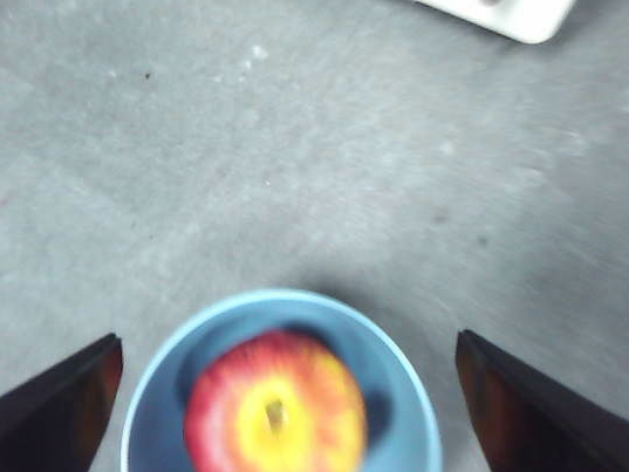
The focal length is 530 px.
[request] How much does the wrist need to advance for the fingertips to be even with the apple at (x=277, y=418), in centimeters? Leave out the unit.
[reply] 5
[request] Is the closest approach of the TCP's axis to the apple at (x=277, y=418) within 3 centimetres? Return a boolean.
[reply] False
